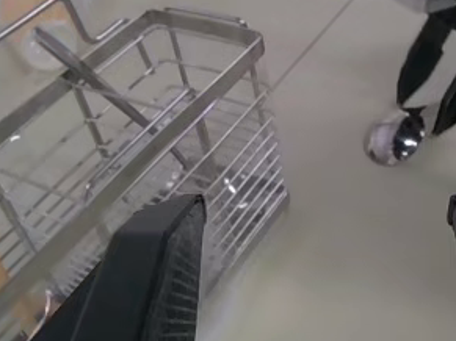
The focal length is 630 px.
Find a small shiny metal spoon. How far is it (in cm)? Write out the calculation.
Location: (394, 136)
Endpoints: (373, 159), (416, 116)
Apparent size = sqrt((416 - 373)^2 + (159 - 116)^2) = 61 px
Actual size: about 4.2 cm
Depth = focal length * actual size / apparent size = 630 * 4.2 / 61 = 43.4 cm
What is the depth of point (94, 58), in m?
0.332
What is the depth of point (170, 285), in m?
0.073
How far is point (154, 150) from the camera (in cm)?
26.7
